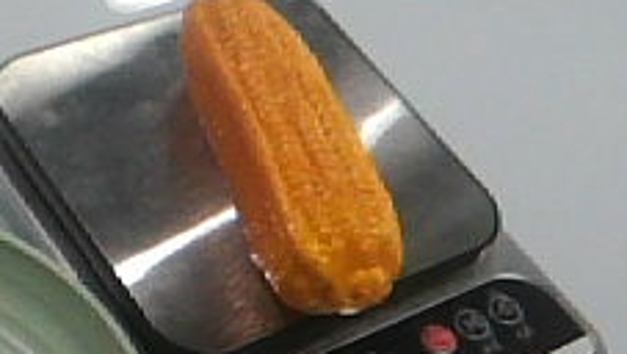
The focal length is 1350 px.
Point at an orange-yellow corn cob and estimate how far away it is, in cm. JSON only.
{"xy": [310, 197], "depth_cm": 39.0}
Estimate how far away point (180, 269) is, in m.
0.41
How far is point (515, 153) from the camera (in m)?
0.53
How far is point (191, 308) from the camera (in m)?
0.41
